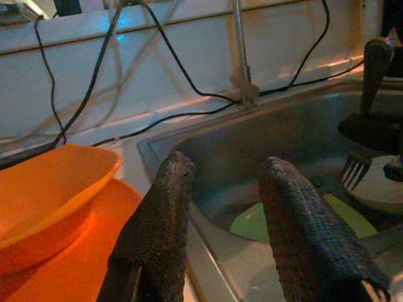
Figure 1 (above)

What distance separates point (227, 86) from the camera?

0.575 metres

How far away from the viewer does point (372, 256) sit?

0.168 metres

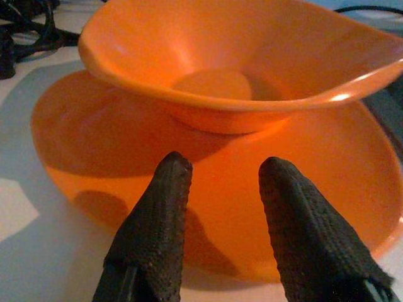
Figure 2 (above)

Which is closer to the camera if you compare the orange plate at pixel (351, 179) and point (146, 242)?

Point (146, 242)

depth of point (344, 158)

0.157 metres

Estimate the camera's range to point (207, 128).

0.164 metres

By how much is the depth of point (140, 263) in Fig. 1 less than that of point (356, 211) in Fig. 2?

0.071 metres

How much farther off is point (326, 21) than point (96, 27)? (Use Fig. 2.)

0.044 metres

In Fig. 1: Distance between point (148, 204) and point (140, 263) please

0.017 metres

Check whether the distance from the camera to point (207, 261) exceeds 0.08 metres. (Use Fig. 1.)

Yes

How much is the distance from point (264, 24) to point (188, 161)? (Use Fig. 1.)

0.562 metres

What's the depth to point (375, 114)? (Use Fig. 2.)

0.200 metres

